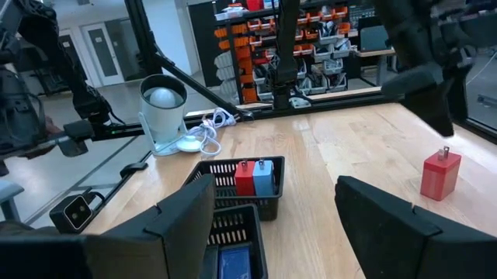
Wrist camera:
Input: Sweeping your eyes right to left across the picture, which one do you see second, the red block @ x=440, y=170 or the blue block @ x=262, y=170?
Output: The blue block
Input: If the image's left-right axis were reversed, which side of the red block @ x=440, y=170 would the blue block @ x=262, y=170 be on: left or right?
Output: Right
